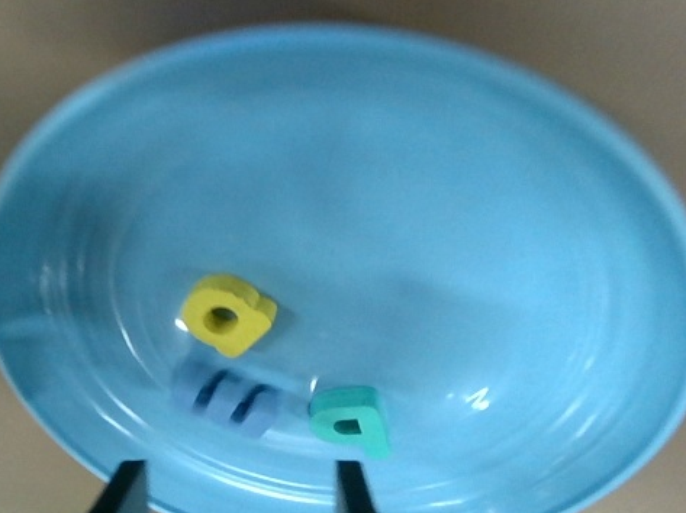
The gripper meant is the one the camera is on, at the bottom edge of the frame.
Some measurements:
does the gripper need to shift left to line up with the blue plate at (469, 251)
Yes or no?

no

